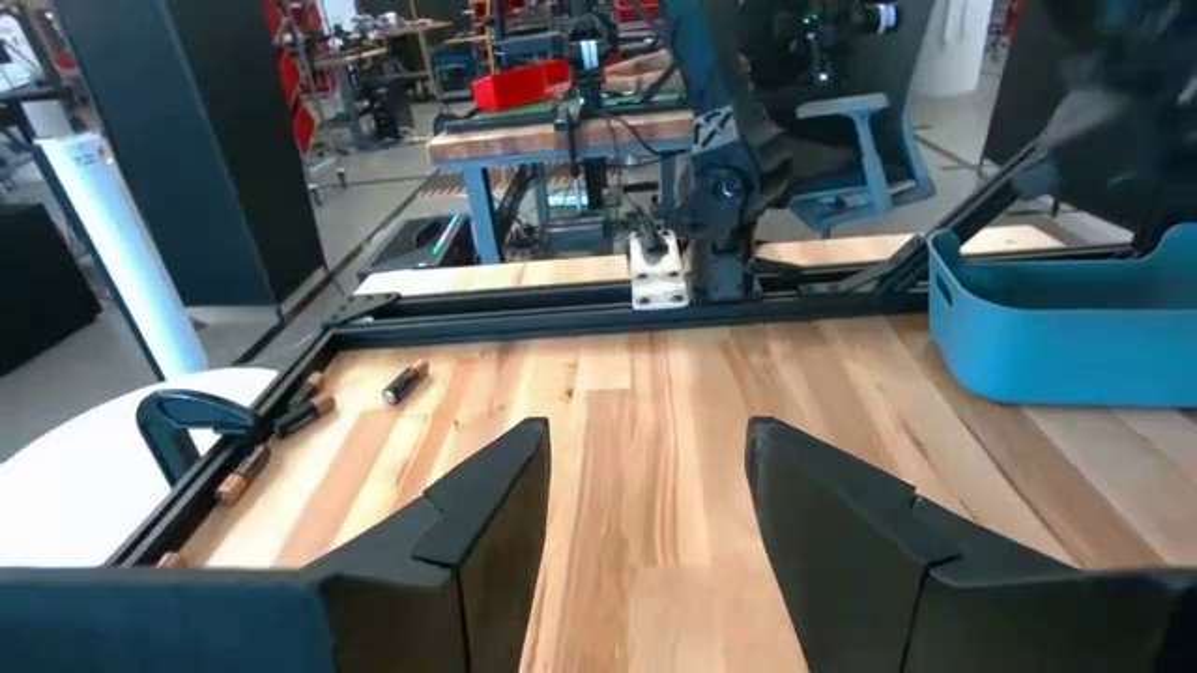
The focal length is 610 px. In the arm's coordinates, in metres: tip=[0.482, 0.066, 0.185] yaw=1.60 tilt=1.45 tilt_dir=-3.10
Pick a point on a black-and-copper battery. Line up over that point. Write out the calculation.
Black-and-copper battery: pixel (244, 475)
Going straight down, the gripper lands: below the picture
Offset right in the picture: about -0.276 m
Offset up in the picture: about 0.234 m
Picture right, in the arm's axes = (cos(yaw), sin(yaw)) = (cos(1.60), sin(1.60)) = (-0.029, 1.000)
Picture up, in the arm's axes = (-sin(yaw), cos(yaw)) = (-1.000, -0.029)
Move = offset right * picture right + offset up * picture up = -0.276 * (-0.029, 1.000) + 0.234 * (-1.000, -0.029) = (-0.226, -0.283) m
Target = tip + move = (0.482, 0.066) + (-0.226, -0.283) = (0.256, -0.217) m
Distance to move = sqrt((-0.226)^2 + (-0.283)^2) = 0.362 m
Lined up before the move (within 0.02 m)? 0.362 >= 0.02, so no
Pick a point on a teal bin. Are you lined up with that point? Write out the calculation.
Teal bin: pixel (1057, 333)
Going straight down, the gripper lands: below the picture
Offset right in the picture: about 0.251 m
Offset up in the picture: about 0.235 m
Picture right, in the arm's axes = (cos(yaw), sin(yaw)) = (cos(1.60), sin(1.60)) = (-0.029, 1.000)
Picture up, in the arm's axes = (-sin(yaw), cos(yaw)) = (-1.000, -0.029)
Move = offset right * picture right + offset up * picture up = 0.251 * (-0.029, 1.000) + 0.235 * (-1.000, -0.029) = (-0.242, 0.244) m
Target = tip + move = (0.482, 0.066) + (-0.242, 0.244) = (0.240, 0.310) m
Distance to move = sqrt((-0.242)^2 + 0.244^2) = 0.344 m
Lined up (within 0.02 m)? 0.344 >= 0.02, so no
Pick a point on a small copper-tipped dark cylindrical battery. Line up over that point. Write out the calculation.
Small copper-tipped dark cylindrical battery: pixel (309, 410)
Going straight down, the gripper lands: below the picture
Offset right in the picture: about -0.260 m
Offset up in the picture: about 0.306 m
Picture right, in the arm's axes = (cos(yaw), sin(yaw)) = (cos(1.60), sin(1.60)) = (-0.029, 1.000)
Picture up, in the arm's axes = (-sin(yaw), cos(yaw)) = (-1.000, -0.029)
Move = offset right * picture right + offset up * picture up = -0.260 * (-0.029, 1.000) + 0.306 * (-1.000, -0.029) = (-0.298, -0.269) m
Target = tip + move = (0.482, 0.066) + (-0.298, -0.269) = (0.184, -0.203) m
Distance to move = sqrt((-0.298)^2 + (-0.269)^2) = 0.401 m
Lined up before the move (within 0.02 m)? 0.401 >= 0.02, so no
